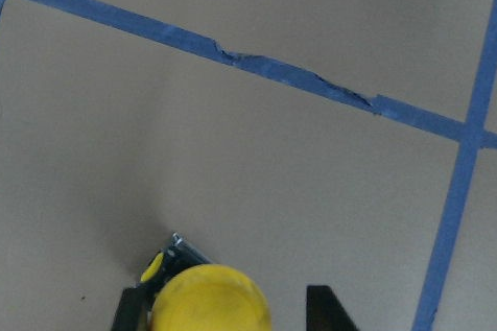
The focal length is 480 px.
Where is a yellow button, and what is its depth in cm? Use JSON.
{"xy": [210, 318], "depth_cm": 14.7}
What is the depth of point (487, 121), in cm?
23.7
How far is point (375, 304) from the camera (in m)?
0.23
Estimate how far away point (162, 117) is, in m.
0.23
